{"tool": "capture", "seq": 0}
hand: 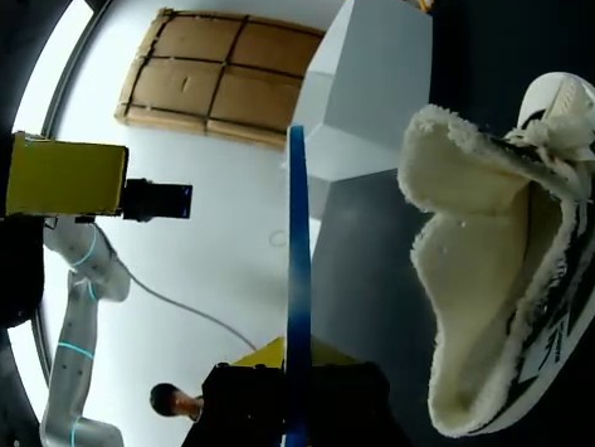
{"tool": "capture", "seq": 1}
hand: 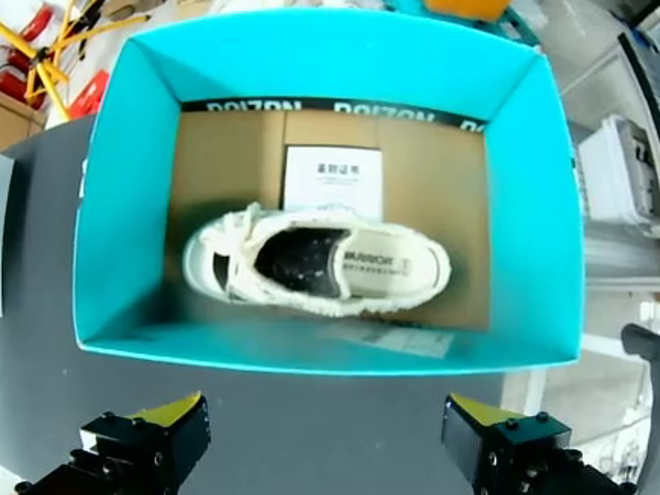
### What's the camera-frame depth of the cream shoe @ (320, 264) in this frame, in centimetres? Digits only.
25.8

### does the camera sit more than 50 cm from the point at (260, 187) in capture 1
no

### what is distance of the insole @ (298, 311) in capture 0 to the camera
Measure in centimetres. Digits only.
8.9

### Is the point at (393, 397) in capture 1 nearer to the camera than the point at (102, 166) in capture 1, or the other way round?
point at (102, 166) in capture 1

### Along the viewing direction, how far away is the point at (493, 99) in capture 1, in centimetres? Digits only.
30.3

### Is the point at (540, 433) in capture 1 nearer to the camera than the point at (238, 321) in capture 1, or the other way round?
point at (540, 433) in capture 1

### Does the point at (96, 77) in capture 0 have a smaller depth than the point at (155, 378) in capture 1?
no

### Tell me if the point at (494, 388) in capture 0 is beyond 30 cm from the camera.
no

